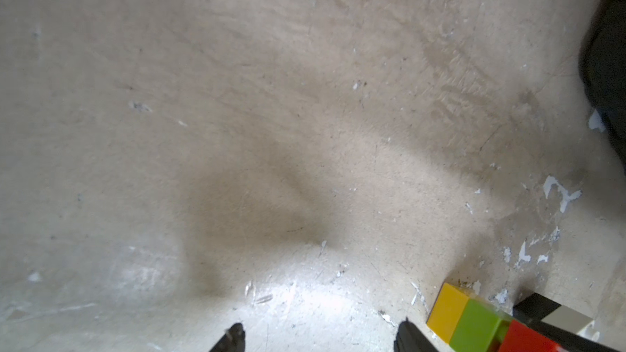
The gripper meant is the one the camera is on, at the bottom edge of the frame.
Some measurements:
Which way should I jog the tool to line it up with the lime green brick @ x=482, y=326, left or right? Pretty sure it's right.
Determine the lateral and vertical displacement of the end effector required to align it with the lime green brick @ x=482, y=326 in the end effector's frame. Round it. It's 9 cm to the right and 3 cm down.
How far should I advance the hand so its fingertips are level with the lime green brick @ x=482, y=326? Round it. 3 cm from the fingertips.
